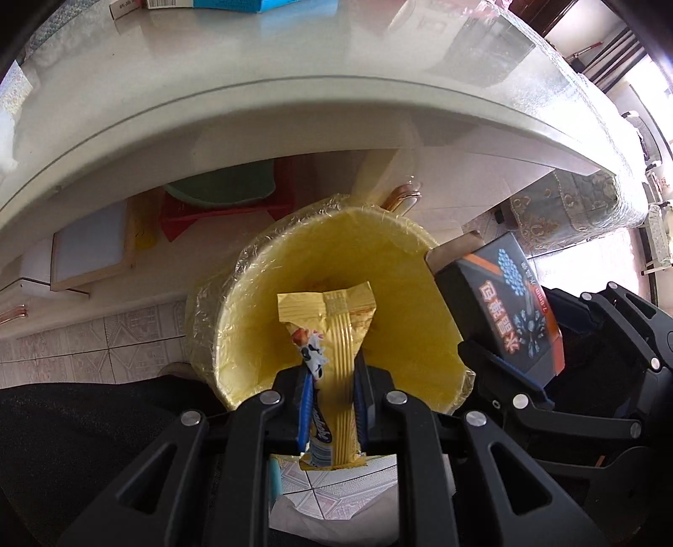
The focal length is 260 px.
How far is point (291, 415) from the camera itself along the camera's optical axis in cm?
7.3

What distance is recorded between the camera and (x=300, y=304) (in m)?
0.111

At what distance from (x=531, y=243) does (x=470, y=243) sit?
56.4 centimetres

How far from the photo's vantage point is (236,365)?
22.2cm

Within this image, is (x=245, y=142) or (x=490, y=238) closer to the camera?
(x=245, y=142)

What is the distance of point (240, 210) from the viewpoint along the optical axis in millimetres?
327

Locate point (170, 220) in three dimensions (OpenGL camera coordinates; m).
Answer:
(-0.224, 0.086, -0.303)

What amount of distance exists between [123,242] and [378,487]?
0.738 meters

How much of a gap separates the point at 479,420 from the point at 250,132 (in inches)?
4.58

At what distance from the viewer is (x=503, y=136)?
94 millimetres

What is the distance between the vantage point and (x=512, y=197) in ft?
1.609

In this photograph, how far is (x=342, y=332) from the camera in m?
0.103

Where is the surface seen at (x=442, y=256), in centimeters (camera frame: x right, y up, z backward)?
(6.2, 1.5, -13.5)

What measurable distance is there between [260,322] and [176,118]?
0.254 meters

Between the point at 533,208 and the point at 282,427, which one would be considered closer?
the point at 282,427

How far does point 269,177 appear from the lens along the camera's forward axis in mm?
362

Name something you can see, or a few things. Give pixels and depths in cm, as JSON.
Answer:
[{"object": "yellow snack wrapper", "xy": [336, 333], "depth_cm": 10.3}, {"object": "yellow bin", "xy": [251, 261], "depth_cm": 21.1}]
